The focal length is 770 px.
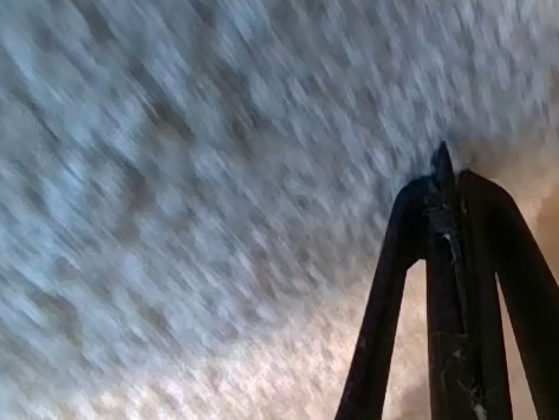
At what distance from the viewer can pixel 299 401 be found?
16.0 centimetres

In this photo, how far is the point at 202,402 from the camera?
0.470 feet

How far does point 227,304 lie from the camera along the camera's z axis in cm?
13.1

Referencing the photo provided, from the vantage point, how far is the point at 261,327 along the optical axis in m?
0.14

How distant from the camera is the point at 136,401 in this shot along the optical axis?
13.3 cm

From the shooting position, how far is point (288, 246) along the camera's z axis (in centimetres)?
13.2

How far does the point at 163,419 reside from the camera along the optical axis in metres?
0.14

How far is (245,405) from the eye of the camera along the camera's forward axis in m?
0.15
